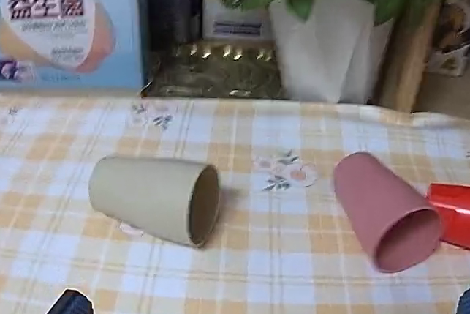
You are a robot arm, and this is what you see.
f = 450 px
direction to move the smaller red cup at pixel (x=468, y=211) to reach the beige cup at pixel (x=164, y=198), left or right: left
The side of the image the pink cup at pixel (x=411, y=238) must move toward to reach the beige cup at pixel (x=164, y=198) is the left.
